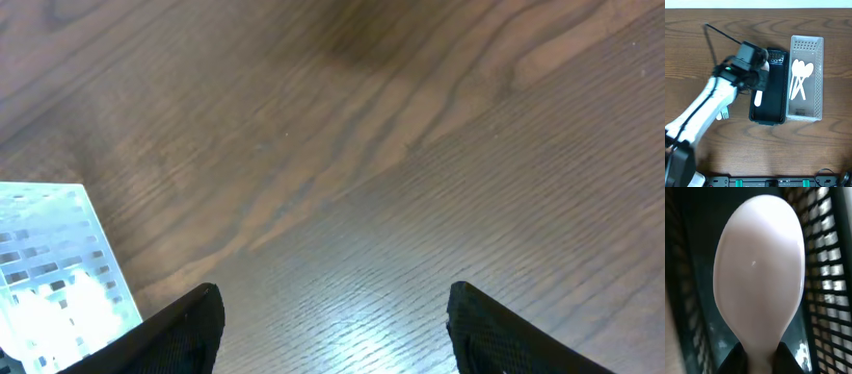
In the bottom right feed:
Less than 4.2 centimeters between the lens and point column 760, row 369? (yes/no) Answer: No.
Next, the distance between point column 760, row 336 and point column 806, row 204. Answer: Roughly 14.0 centimeters in a straight line.
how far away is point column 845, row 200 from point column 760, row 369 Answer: 12.5 centimeters or so.
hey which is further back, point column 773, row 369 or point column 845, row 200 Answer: Point column 845, row 200 is the farther one.
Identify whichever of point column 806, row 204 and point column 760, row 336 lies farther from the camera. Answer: Point column 806, row 204.
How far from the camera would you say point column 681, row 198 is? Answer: Depth: 19.2 centimeters.
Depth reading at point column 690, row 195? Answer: Depth: 19.4 centimeters.
